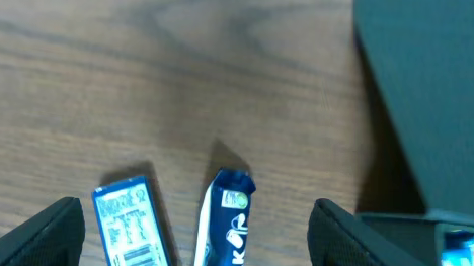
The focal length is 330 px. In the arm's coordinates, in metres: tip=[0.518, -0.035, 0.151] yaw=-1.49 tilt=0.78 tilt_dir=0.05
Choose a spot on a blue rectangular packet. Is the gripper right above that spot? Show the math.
Blue rectangular packet: at (219, 260)
Going straight down, the gripper lands at: (185, 212)
Offset right in the picture ≈ 0.022 m
Offset up in the picture ≈ -0.029 m
Picture right, in the arm's axes = (cos(yaw), sin(yaw)) = (cos(-1.49), sin(-1.49)) = (0.081, -0.997)
Picture up, in the arm's axes = (-sin(yaw), cos(yaw)) = (0.997, 0.081)
Move = offset right × picture right + offset up × picture up = 0.022 × (0.081, -0.997) + (-0.029) × (0.997, 0.081) = (-0.027, -0.024) m
Goal = tip + move = (0.518, -0.035) + (-0.027, -0.024) = (0.491, -0.059) m
Length of the move = √((-0.027)² + (-0.024)²) = 0.036 m
Lined up (within 0.02 m)? 0.036 ≥ 0.02, so no
